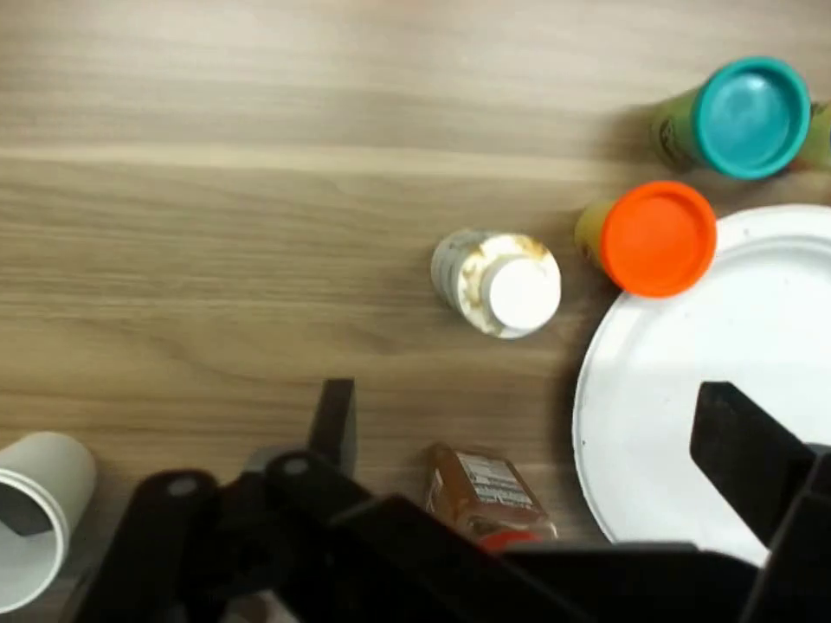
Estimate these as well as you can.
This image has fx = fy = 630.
Q1. If this photo were printed on thin paper and held up to a light, would the white pill bottle at (494,266) look to the right or left of the teal lid at (752,105) when seen from the front?
A1. left

Q2. Which side of the image centre is crowded by the white plate at (814,318), left or right?
A2. right

Q3. When the wrist drifts right in the image from above the teal lid at (752,105), is it going toward or away from the white pill bottle at (494,266)?
A3. away from

